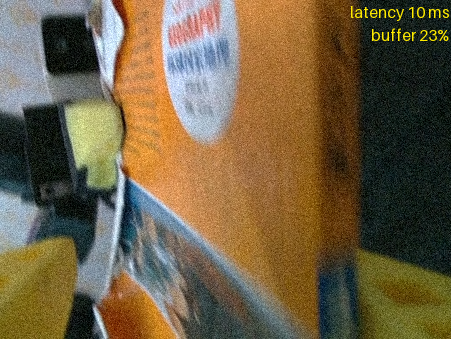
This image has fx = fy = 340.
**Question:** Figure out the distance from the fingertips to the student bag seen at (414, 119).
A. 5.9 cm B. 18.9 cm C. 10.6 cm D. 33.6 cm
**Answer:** D.

